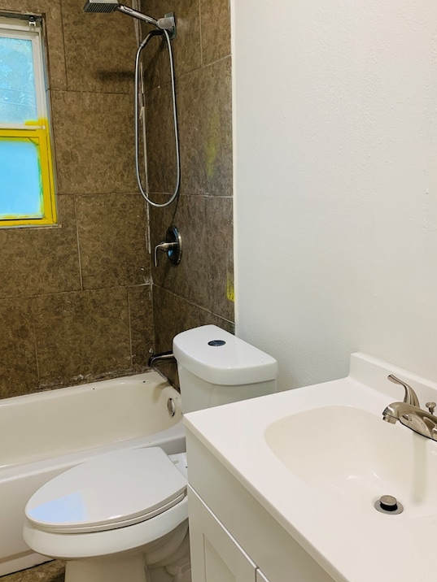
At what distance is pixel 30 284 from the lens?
236 cm

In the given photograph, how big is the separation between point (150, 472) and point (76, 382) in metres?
1.10

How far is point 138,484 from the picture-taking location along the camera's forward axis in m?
1.50

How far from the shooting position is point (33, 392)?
244 centimetres

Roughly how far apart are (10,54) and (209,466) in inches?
82.8

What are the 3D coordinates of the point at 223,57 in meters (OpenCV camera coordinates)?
(0.02, -0.76, 1.63)

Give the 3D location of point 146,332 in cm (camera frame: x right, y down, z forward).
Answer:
(-38, 22, 265)

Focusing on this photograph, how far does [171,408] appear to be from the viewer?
226 centimetres

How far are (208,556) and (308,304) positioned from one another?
2.13ft

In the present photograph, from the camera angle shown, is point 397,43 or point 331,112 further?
point 331,112

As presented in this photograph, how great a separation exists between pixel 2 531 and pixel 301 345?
4.13 feet

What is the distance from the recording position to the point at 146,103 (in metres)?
2.41

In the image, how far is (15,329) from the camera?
2.36 m

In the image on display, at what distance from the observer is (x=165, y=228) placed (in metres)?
2.32

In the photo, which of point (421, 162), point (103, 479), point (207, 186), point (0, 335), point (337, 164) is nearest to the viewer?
point (421, 162)

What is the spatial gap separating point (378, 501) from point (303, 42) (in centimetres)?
107

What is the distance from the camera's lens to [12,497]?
1.76 meters

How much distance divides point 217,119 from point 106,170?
0.89 m

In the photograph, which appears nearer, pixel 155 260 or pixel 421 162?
pixel 421 162

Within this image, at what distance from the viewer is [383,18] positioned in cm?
102

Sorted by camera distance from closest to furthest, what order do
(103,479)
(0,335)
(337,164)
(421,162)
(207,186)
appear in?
(421,162), (337,164), (103,479), (207,186), (0,335)

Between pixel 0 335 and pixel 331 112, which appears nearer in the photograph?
pixel 331 112

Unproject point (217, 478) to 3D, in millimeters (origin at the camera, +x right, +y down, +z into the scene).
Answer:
(-1, 353, 948)
